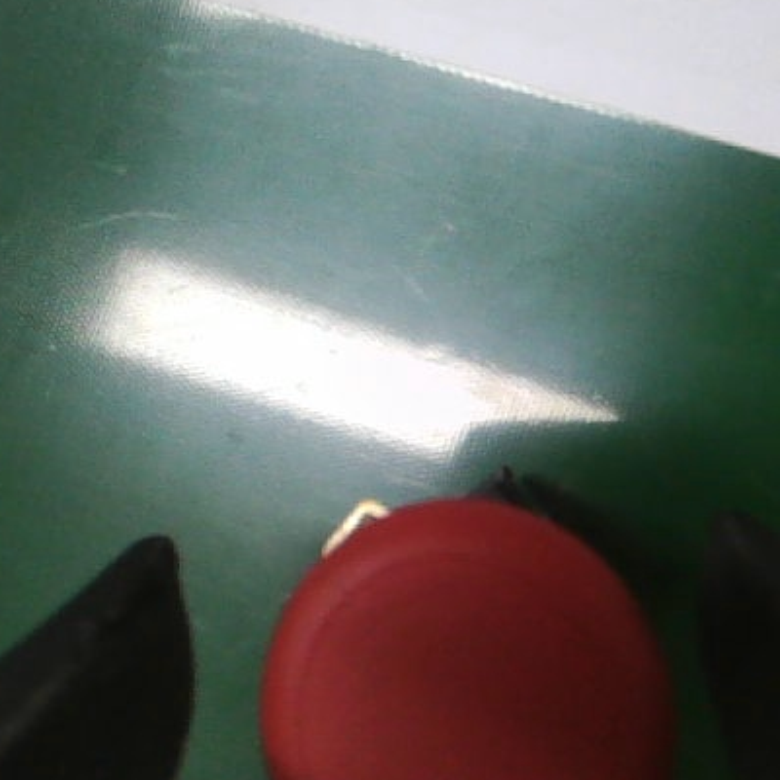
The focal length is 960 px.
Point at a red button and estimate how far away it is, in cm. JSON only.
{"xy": [467, 663], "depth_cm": 8.9}
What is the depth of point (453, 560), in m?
0.09
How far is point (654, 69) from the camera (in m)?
0.24
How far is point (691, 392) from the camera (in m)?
0.16
